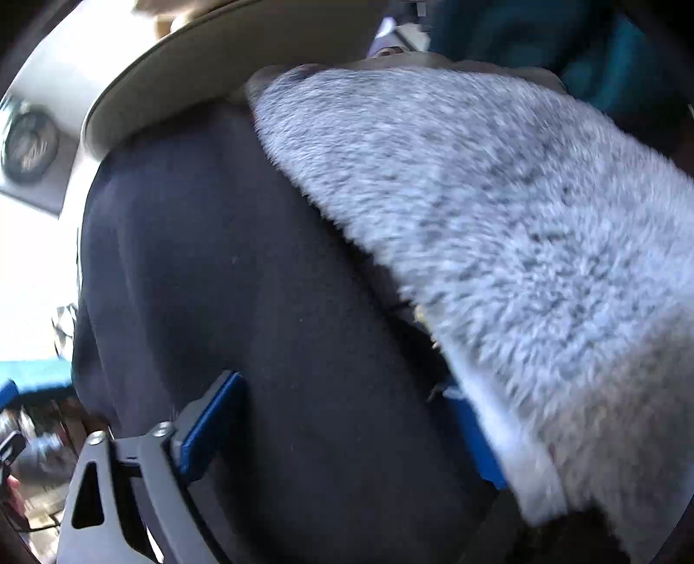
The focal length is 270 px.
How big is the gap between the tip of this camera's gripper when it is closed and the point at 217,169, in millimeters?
136

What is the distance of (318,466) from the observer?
0.086 metres

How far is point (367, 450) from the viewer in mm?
84

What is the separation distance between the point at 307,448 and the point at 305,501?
0.95 inches

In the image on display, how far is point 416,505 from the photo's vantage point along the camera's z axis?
0.073m

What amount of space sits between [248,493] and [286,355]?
6.6 centimetres

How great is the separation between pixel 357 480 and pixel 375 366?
0.045 m

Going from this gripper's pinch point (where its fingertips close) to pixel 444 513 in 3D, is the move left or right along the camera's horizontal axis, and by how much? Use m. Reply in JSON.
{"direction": "right", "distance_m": 0.036}

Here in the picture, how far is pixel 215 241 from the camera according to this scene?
0.119 meters

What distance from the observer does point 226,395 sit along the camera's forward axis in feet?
0.311

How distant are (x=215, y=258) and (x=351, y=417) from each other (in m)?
0.093

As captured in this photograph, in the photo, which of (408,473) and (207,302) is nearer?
(408,473)

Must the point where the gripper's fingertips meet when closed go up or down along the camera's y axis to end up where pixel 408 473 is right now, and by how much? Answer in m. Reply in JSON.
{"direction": "down", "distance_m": 0.027}

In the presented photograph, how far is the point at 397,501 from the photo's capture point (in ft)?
0.246

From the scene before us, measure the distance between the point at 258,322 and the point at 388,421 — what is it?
0.065 meters

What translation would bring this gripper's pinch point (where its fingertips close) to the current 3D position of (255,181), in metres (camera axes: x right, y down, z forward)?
(-0.049, -0.098, 0.000)

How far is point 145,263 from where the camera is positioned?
0.393ft

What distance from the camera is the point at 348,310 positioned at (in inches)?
3.96

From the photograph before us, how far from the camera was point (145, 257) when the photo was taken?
0.396 ft

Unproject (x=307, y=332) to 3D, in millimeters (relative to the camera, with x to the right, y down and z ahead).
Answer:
(-14, 14, 101)

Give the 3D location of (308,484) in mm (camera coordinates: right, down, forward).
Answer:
(-14, 73, 84)

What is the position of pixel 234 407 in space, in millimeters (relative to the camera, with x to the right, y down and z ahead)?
(-46, 46, 98)

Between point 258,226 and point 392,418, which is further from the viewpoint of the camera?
point 258,226
